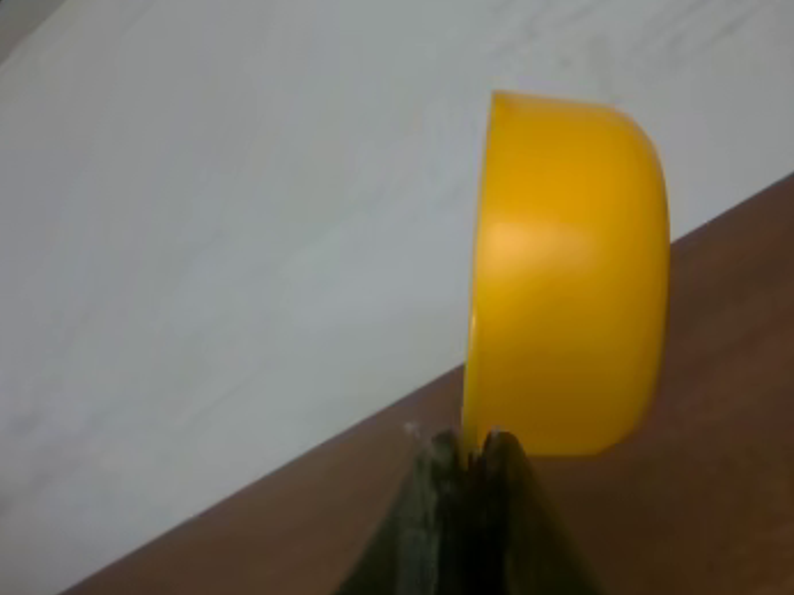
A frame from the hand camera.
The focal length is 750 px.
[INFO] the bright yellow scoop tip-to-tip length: 5 centimetres.
